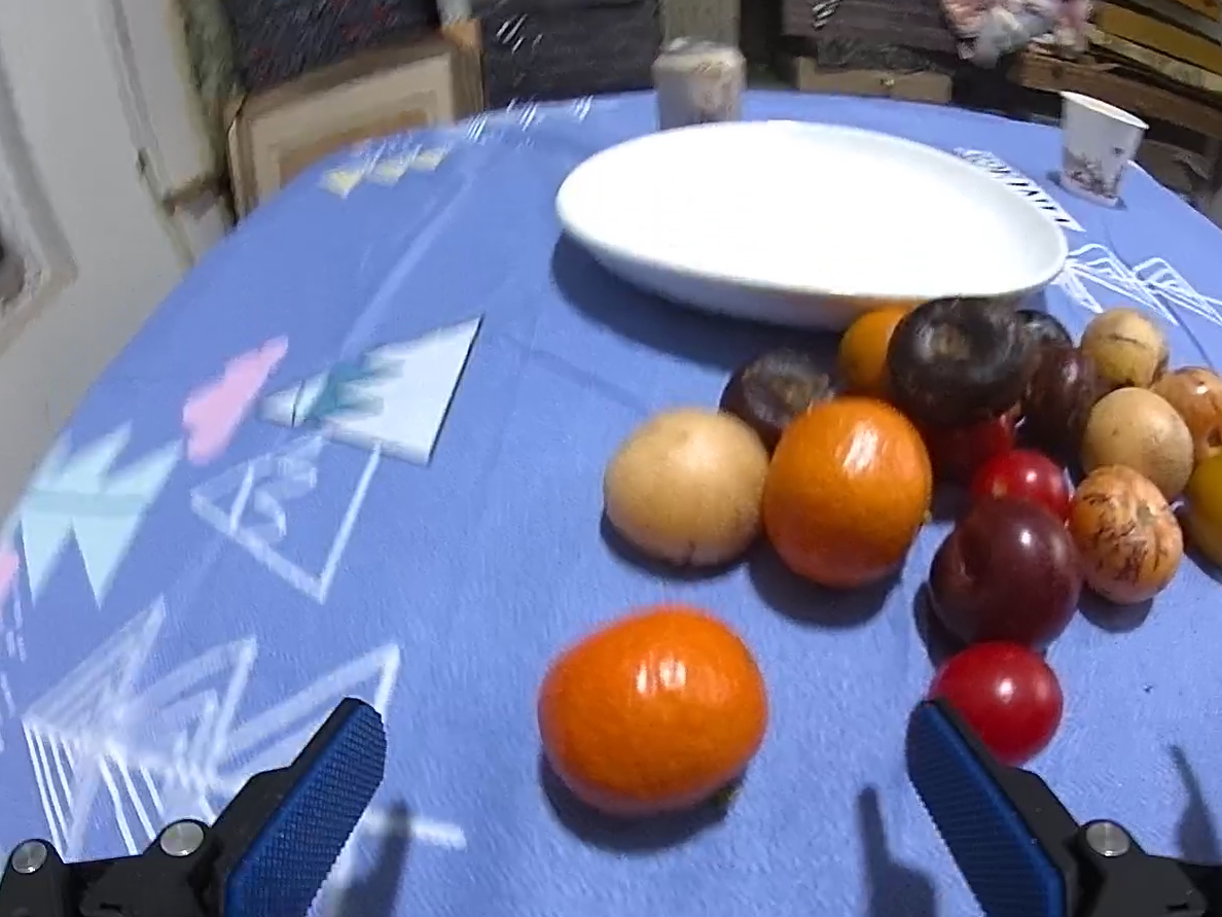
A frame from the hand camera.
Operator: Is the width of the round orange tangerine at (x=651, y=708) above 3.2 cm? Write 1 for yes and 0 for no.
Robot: 1
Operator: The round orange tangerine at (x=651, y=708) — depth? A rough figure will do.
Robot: roughly 11 cm
